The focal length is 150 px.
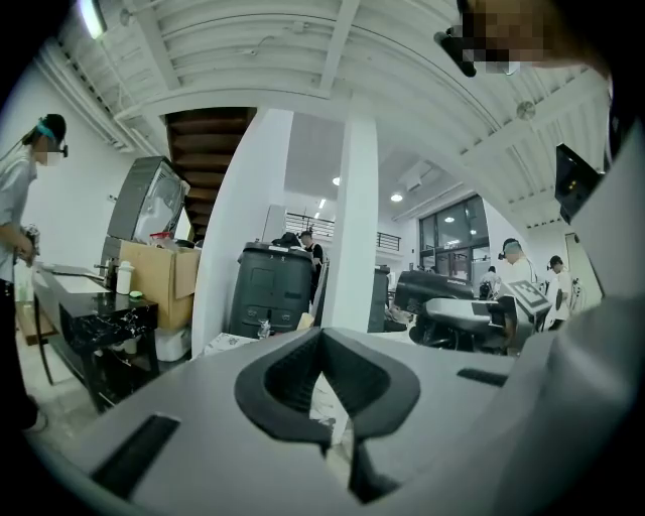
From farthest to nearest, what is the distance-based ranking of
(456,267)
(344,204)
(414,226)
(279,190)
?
(414,226), (456,267), (279,190), (344,204)

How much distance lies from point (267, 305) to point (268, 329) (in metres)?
0.377

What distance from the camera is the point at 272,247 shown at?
3.115ft

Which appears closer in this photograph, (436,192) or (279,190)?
(279,190)

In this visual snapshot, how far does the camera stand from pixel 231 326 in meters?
0.918

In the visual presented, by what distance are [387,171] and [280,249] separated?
5320mm

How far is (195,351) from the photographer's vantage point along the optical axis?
736mm

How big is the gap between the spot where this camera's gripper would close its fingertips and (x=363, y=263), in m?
0.715

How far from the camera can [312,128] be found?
108.39 inches

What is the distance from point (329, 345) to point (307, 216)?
21.138ft

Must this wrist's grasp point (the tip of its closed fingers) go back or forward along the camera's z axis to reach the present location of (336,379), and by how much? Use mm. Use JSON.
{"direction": "back", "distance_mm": 27}

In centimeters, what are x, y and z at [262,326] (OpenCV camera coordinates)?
(-25.1, 30.1, 59.1)

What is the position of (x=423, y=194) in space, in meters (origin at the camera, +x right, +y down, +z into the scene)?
(4.079, -2.465, 5.159)

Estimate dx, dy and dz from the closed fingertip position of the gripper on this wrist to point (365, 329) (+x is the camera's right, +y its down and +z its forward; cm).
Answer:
(22.6, 34.0, 64.0)

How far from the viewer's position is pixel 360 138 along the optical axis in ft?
2.995

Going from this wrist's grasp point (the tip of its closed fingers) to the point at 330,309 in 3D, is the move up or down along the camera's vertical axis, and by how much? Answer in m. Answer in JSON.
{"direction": "down", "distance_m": 0.241}

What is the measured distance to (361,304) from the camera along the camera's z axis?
30.00 inches

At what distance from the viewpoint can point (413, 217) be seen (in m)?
6.200

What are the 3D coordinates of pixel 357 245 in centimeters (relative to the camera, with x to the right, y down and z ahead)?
(19.1, -5.5, 79.7)

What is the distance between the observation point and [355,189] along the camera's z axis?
840 millimetres

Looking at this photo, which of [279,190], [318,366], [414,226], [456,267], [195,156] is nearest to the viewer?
[318,366]

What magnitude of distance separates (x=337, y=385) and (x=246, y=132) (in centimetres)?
156.0

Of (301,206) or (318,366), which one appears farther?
(301,206)

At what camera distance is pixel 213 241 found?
2.781 ft

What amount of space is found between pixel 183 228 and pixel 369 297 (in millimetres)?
3072

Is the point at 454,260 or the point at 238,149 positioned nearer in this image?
the point at 238,149

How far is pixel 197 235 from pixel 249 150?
7.507 feet
